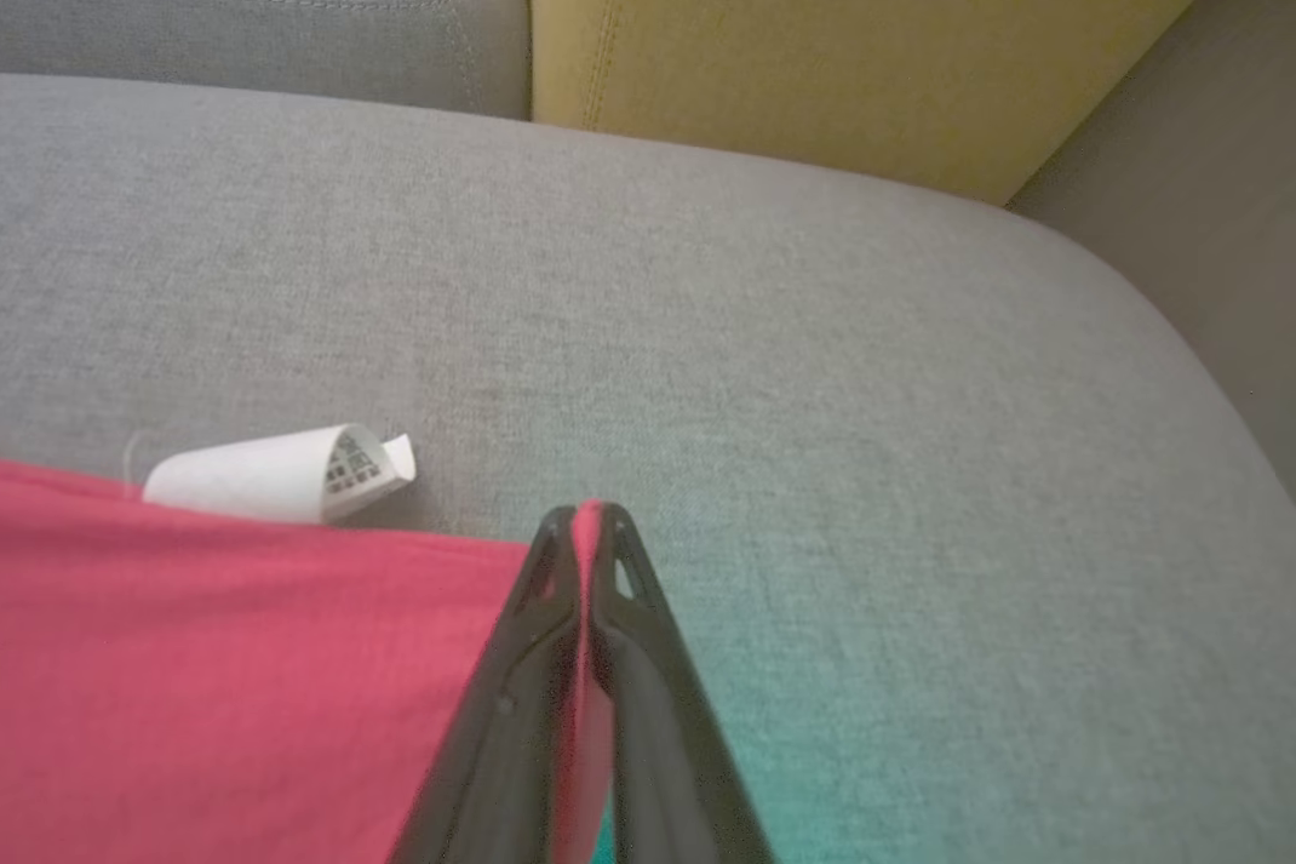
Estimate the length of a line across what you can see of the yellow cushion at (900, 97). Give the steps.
Actual size ≈ 31.3 cm
Edges: (533, 97), (1101, 97)
Size in the image = 1101 - 533 = 568 px
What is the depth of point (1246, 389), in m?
0.274
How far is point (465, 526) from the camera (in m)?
0.123
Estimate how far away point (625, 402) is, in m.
0.148
